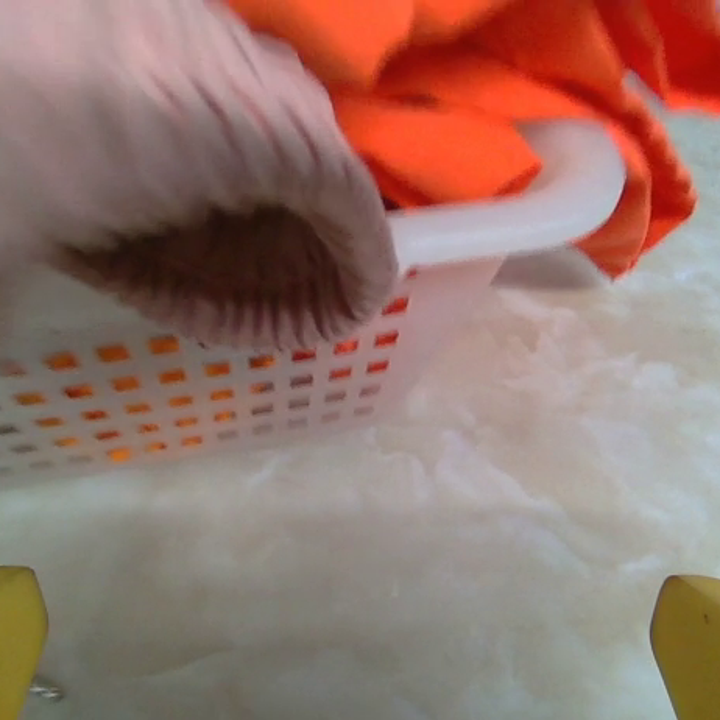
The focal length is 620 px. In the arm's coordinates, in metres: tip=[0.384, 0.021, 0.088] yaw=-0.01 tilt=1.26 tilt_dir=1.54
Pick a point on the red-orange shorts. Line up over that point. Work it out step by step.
Red-orange shorts: at (510, 94)
Spot straight below the gripper: below the picture
Offset right in the picture ≈ 0.035 m
Offset up in the picture ≈ 0.101 m
Picture right, in the arm's axes = (cos(yaw), sin(yaw)) = (cos(-0.01), sin(-0.01)) = (1.000, -0.010)
Picture up, in the arm's axes = (-sin(yaw), cos(yaw)) = (0.010, 1.000)
Move = offset right × picture right + offset up × picture up = 0.035 × (1.000, -0.010) + 0.101 × (0.010, 1.000) = (0.036, 0.101) m
New position = tip + move = (0.384, 0.021) + (0.036, 0.101) = (0.420, 0.122) m
Length of the move = √(0.036² + 0.101²) = 0.107 m
Lined up before moving (within 0.02 m)? 0.107 ≥ 0.02, so no
